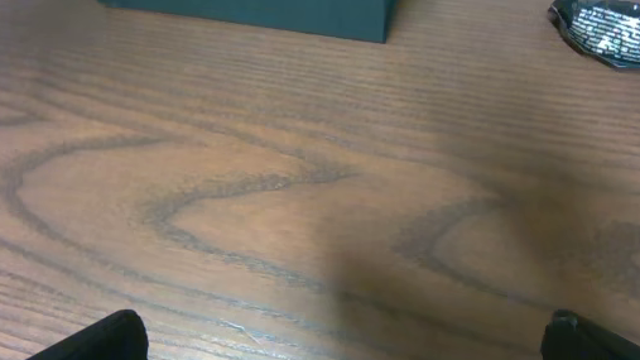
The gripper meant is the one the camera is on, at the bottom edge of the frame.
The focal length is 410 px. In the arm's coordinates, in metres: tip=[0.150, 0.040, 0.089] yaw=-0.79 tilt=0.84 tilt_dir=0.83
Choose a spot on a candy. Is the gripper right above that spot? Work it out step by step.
Candy: pixel (625, 30)
Where the gripper would land: (356, 358)
Gap right in the picture ≈ 0.152 m
Gap up in the picture ≈ 0.168 m
Picture right, in the arm's axes = (cos(yaw), sin(yaw)) = (cos(-0.79), sin(-0.79)) = (0.704, -0.710)
Picture up, in the arm's axes = (-sin(yaw), cos(yaw)) = (0.710, 0.704)
Move = gap right * picture right + gap up * picture up = 0.152 * (0.704, -0.710) + 0.168 * (0.710, 0.704) = (0.226, 0.010) m
New position = tip + move = (0.150, 0.040) + (0.226, 0.010) = (0.376, 0.050) m
Distance to move = sqrt(0.226^2 + 0.010^2) = 0.226 m
Lined up (within 0.02 m)? 0.226 >= 0.02, so no
